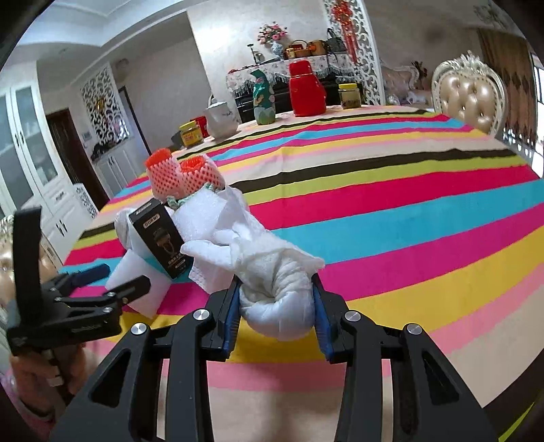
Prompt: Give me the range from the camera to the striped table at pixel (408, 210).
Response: 8.4 in

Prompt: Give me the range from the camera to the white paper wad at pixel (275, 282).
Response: 4.0 in

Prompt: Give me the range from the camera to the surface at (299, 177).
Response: 13.3 in

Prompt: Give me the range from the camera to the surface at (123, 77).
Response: 101.0 in

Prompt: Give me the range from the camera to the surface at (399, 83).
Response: 85.1 in

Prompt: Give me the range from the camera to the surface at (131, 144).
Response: 104.2 in

